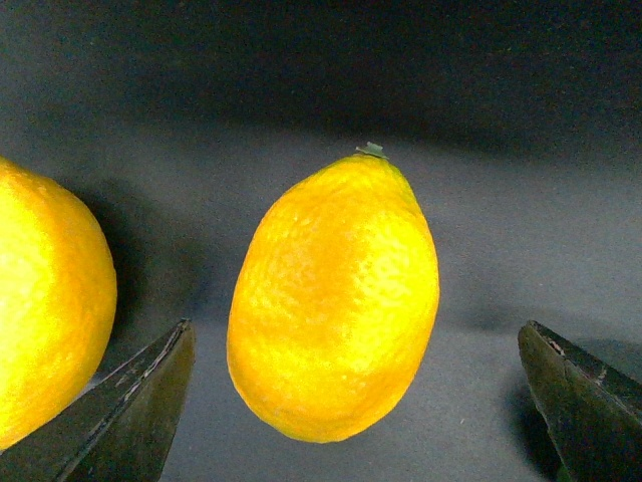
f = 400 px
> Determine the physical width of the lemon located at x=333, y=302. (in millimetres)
Best guess: 54 millimetres.
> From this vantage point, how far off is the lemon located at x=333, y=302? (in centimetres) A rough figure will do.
That's 9 centimetres.
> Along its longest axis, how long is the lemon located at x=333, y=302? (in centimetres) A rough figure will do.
I'd put the lemon located at x=333, y=302 at 8 centimetres.
